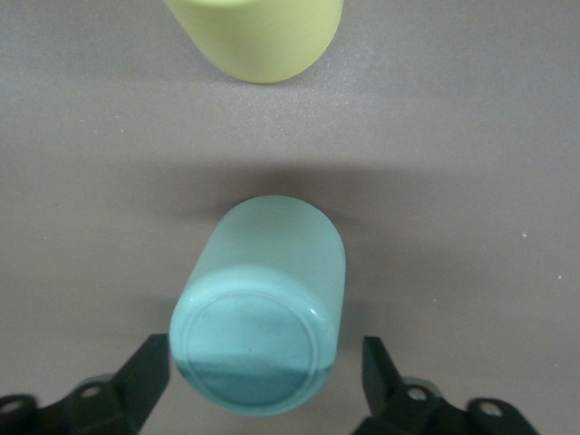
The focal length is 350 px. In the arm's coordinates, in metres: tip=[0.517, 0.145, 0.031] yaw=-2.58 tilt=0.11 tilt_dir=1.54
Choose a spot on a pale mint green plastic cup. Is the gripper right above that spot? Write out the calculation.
Pale mint green plastic cup: pixel (256, 317)
Where the gripper would land: (269, 346)
Error right in the picture ≈ 0.003 m
Error up in the picture ≈ 0.040 m
Picture right, in the arm's axes = (cos(yaw), sin(yaw)) = (cos(-2.58), sin(-2.58)) = (-0.846, -0.533)
Picture up, in the arm's axes = (-sin(yaw), cos(yaw)) = (0.533, -0.846)
Move = error right * picture right + error up * picture up = 0.003 * (-0.846, -0.533) + 0.040 * (0.533, -0.846) = (0.019, -0.035) m
Goal = tip + move = (0.517, 0.145) + (0.019, -0.035) = (0.536, 0.110) m
Distance to move = sqrt(0.019^2 + (-0.035)^2) = 0.040 m
Lined up (within 0.02 m)? 0.040 >= 0.02, so no
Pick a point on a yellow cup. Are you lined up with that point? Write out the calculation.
Yellow cup: pixel (260, 41)
Where the gripper would land: (269, 346)
Error right in the picture ≈ 0.001 m
Error up in the picture ≈ 0.128 m
Picture right, in the arm's axes = (cos(yaw), sin(yaw)) = (cos(-2.58), sin(-2.58)) = (-0.846, -0.533)
Picture up, in the arm's axes = (-sin(yaw), cos(yaw)) = (0.533, -0.846)
Move = error right * picture right + error up * picture up = 0.001 * (-0.846, -0.533) + 0.128 * (0.533, -0.846) = (0.067, -0.109) m
Goal = tip + move = (0.517, 0.145) + (0.067, -0.109) = (0.584, 0.036) m
Distance to move = sqrt(0.067^2 + (-0.109)^2) = 0.128 m
Lined up (within 0.02 m)? 0.128 >= 0.02, so no
